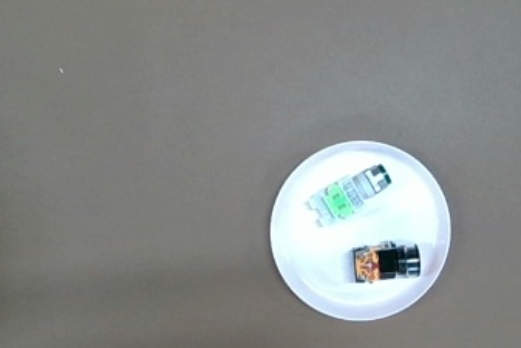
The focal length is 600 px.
[INFO] width of the white plate: 0.182 m
[INFO] estimated depth of the white plate: 0.620 m
